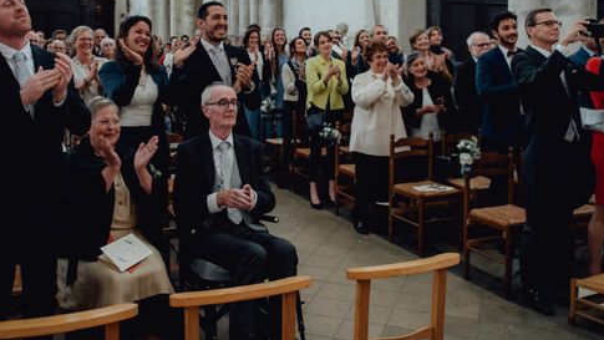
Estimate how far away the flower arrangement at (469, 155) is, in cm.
510.5
